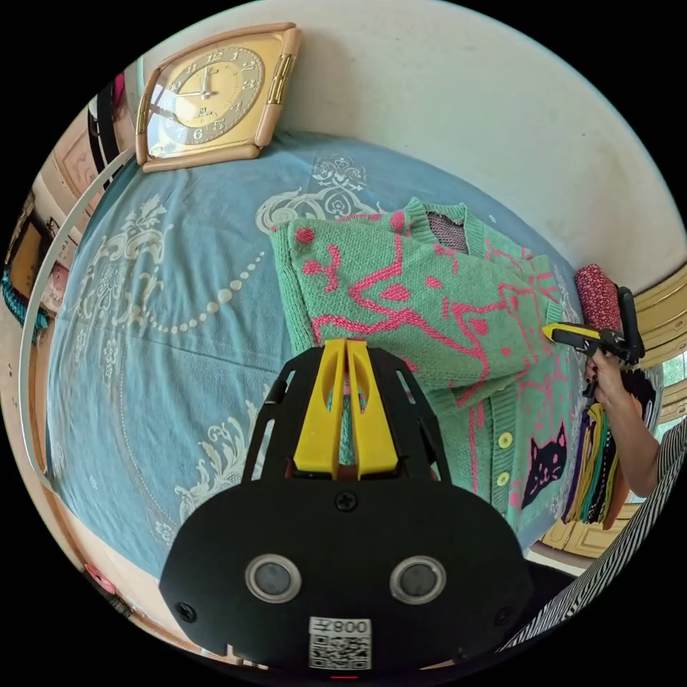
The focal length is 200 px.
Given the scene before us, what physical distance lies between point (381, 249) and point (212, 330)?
0.230 metres

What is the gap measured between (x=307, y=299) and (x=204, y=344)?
0.136 metres

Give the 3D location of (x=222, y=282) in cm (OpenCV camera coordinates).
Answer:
(-15.9, -8.7, 22.1)

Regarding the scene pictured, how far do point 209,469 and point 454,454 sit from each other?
30.7 centimetres

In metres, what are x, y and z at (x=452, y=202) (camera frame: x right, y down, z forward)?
(0.238, -0.329, 0.338)

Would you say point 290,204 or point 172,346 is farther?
point 290,204

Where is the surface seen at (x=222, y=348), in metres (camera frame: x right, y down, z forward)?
(-0.143, -0.002, 0.208)

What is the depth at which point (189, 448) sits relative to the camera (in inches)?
6.92

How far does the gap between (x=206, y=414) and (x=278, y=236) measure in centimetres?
22.4

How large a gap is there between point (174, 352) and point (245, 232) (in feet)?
0.625

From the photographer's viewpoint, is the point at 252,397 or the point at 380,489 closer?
the point at 380,489

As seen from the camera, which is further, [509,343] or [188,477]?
[509,343]

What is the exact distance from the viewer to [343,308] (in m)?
0.204

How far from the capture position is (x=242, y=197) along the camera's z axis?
0.822ft

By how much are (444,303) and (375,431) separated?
0.686ft

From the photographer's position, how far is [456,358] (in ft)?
0.685

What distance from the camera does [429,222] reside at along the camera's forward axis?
0.292 meters

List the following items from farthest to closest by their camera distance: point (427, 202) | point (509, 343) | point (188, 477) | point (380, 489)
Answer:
point (427, 202)
point (509, 343)
point (188, 477)
point (380, 489)

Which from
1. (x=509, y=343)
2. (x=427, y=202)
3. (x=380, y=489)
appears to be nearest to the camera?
(x=380, y=489)

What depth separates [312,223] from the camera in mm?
217

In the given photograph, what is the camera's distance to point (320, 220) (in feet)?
0.732

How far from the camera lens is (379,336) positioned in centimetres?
20.5

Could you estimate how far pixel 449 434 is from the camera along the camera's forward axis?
226 mm
